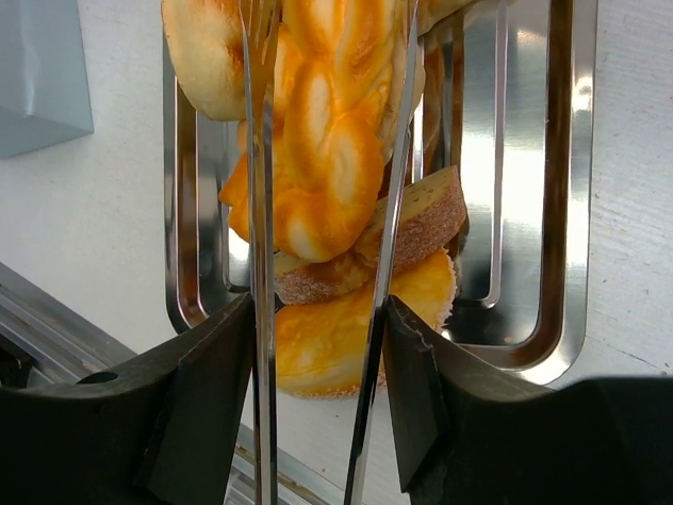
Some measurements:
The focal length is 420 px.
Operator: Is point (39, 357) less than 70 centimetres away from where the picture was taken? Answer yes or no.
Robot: yes
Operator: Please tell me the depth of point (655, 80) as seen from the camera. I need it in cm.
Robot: 20.2 centimetres
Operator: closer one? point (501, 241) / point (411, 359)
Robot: point (411, 359)
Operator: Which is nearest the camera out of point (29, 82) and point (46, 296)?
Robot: point (29, 82)
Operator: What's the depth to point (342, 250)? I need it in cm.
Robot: 18.0 centimetres
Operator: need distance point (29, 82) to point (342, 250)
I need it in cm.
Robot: 25.3 centimetres
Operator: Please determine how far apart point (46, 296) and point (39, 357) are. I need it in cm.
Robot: 5.5 centimetres
